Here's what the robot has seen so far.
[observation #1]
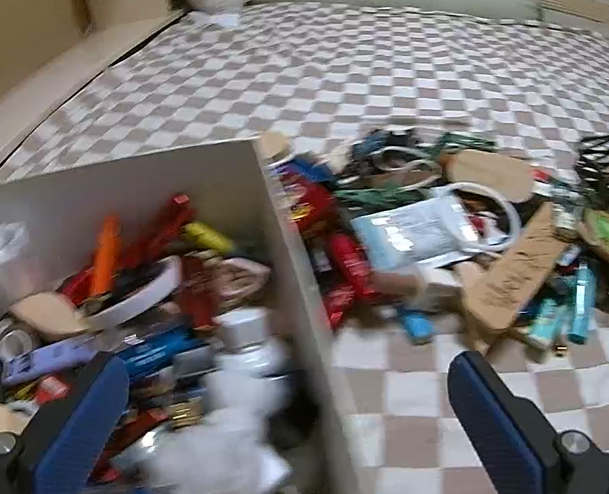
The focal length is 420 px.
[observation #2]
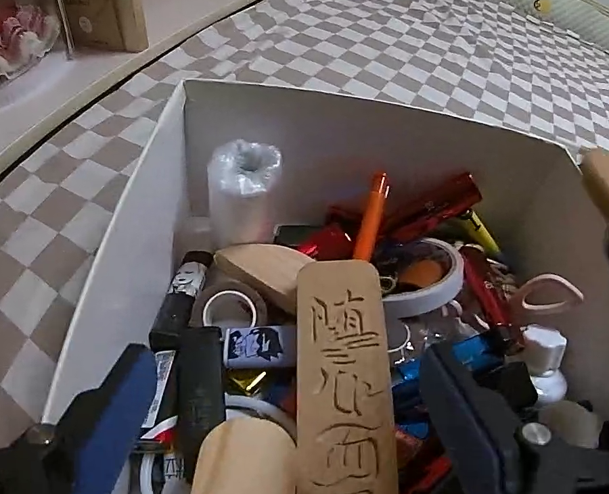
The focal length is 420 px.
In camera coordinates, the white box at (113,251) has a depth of 15cm.
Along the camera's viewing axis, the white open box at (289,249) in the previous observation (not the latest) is 22cm out.
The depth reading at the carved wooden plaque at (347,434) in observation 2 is 17cm.
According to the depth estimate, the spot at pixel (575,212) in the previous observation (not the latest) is 33cm from the camera.
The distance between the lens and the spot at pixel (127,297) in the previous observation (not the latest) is 27cm.
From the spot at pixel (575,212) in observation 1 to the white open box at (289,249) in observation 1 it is 28cm.
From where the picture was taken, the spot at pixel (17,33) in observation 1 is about 69cm away.
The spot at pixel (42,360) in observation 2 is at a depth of 21cm.
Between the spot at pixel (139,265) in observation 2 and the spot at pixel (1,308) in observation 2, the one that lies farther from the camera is the spot at pixel (1,308) in observation 2.
